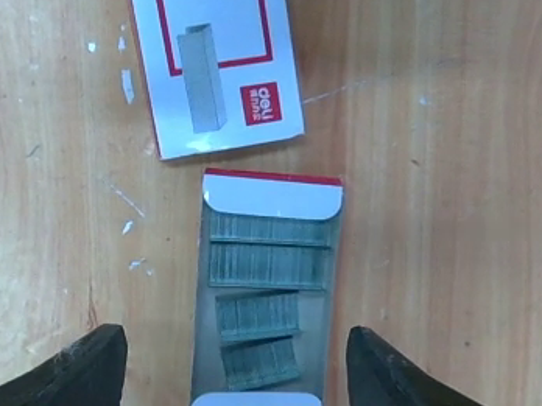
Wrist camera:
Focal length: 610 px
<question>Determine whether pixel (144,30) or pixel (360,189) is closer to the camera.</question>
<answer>Pixel (144,30)</answer>
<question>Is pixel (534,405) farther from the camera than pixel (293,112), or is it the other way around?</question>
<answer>Pixel (534,405)</answer>
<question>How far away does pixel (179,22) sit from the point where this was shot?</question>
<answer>About 15.5cm</answer>
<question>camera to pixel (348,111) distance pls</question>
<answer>About 17.6cm</answer>
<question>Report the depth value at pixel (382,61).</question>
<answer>About 17.7cm</answer>
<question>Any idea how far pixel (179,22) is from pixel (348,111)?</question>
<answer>About 5.3cm</answer>
